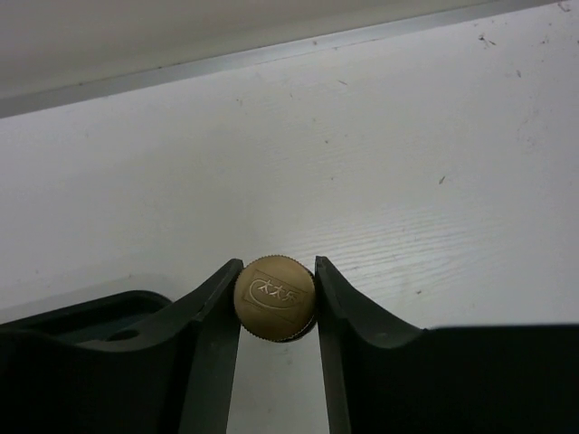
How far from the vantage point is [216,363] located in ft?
0.313

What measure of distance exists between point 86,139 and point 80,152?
0.039 feet

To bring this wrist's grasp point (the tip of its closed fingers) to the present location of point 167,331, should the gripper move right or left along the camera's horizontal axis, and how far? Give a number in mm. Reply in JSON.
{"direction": "left", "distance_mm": 21}

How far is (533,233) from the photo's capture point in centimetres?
26.7

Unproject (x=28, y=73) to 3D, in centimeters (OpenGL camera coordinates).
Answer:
(-22.9, 12.8, -30.7)

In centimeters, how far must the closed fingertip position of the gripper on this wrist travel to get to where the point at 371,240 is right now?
13.8

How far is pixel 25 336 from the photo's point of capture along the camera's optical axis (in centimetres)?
3.4

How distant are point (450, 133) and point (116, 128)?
28.0 cm

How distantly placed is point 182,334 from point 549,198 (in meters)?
0.302

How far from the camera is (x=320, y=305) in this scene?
11.6 centimetres

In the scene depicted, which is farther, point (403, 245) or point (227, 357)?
point (403, 245)

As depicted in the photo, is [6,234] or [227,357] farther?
[6,234]

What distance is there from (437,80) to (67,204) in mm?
325

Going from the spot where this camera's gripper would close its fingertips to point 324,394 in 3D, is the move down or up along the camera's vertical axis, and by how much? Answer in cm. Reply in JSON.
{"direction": "down", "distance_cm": 10.2}

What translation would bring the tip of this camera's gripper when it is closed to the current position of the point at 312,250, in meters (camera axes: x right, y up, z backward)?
(0.021, -0.003, -0.121)

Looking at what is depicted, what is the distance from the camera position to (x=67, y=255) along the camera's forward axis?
0.906ft

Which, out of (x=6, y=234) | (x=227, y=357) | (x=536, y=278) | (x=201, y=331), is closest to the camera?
(x=201, y=331)

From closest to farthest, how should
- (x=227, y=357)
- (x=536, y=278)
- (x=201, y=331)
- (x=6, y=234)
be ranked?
(x=201, y=331)
(x=227, y=357)
(x=536, y=278)
(x=6, y=234)

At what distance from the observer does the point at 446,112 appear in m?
0.294

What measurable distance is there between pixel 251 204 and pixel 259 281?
0.172 meters

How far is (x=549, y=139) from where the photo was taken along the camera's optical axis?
28.5 centimetres

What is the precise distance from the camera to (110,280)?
270 millimetres

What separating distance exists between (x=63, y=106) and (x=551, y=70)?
16.61 inches

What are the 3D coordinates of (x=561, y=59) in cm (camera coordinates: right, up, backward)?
(23.2, 13.8, -30.2)

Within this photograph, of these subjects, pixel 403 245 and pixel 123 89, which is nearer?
pixel 403 245

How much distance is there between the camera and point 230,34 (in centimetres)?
31.1

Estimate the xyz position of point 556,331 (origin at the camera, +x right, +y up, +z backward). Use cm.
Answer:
(2.5, -1.1, -3.3)
